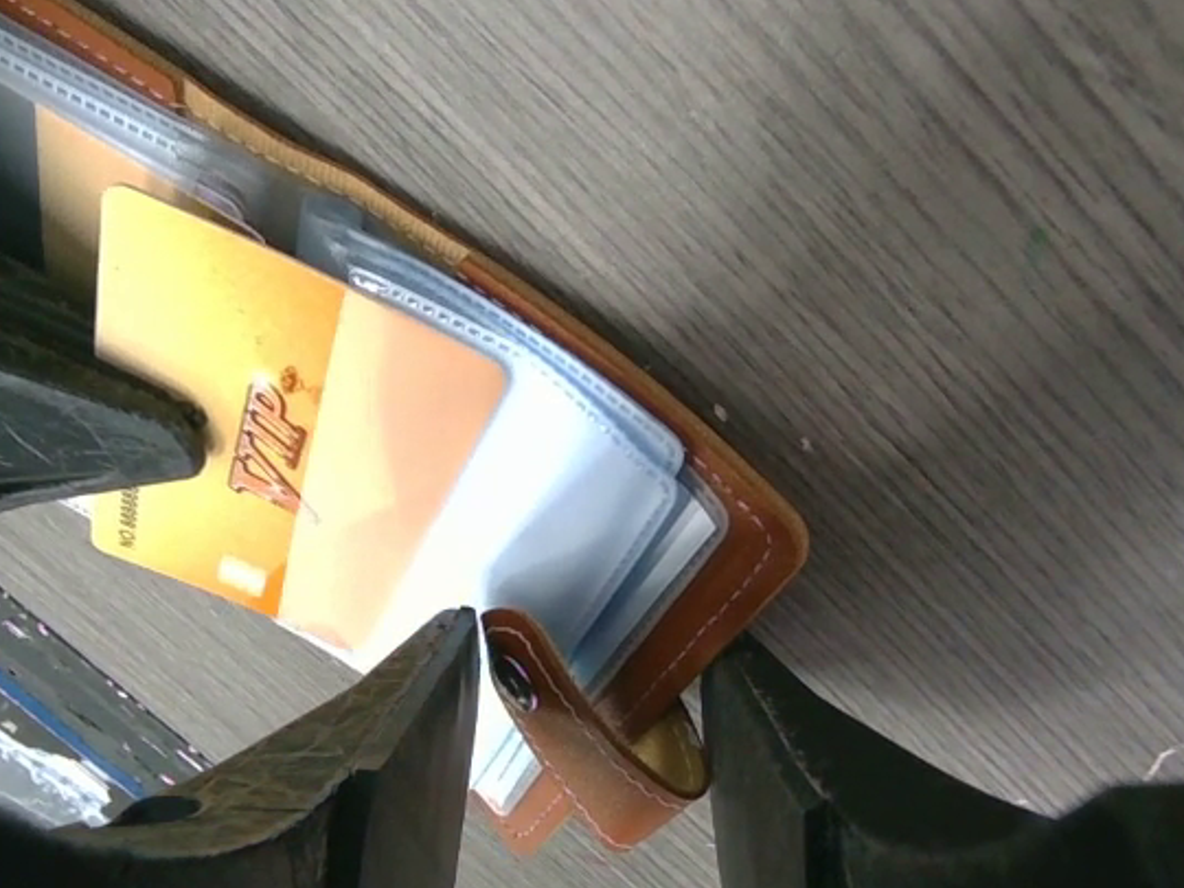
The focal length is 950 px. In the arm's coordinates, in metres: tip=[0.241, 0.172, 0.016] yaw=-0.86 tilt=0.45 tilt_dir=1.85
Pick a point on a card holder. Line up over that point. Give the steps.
Card holder: pixel (612, 740)
Where the gripper would land: (585, 635)
Offset right in the image ≈ 0.012 m
Offset up in the image ≈ 0.004 m
Image right, in the arm's axes = (cos(yaw), sin(yaw)) = (cos(-0.86), sin(-0.86)) = (0.652, -0.758)
Image up, in the arm's axes = (-sin(yaw), cos(yaw)) = (0.758, 0.652)
Move = offset right · image right + offset up · image up = 0.012 · (0.652, -0.758) + 0.004 · (0.758, 0.652) = (0.011, -0.006) m
Target = tip + move = (0.241, 0.172) + (0.011, -0.006) = (0.252, 0.166) m
Distance to move = √(0.011² + (-0.006)²) = 0.013 m
Lined up before moving (within 0.02 m)? 0.013 < 0.02, so yes
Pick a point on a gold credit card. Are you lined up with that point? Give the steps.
Gold credit card: pixel (218, 312)
Where the gripper would land: (585, 635)
Offset right in the image ≈ -0.053 m
Offset up in the image ≈ 0.047 m
Image right, in the arm's axes = (cos(yaw), sin(yaw)) = (cos(-0.86), sin(-0.86)) = (0.652, -0.758)
Image up, in the arm's axes = (-sin(yaw), cos(yaw)) = (0.758, 0.652)
Move = offset right · image right + offset up · image up = -0.053 · (0.652, -0.758) + 0.047 · (0.758, 0.652) = (0.001, 0.071) m
Target = tip + move = (0.241, 0.172) + (0.001, 0.071) = (0.242, 0.243) m
Distance to move = √(0.001² + 0.071²) = 0.071 m
Lined up (within 0.02 m)? 0.071 ≥ 0.02, so no
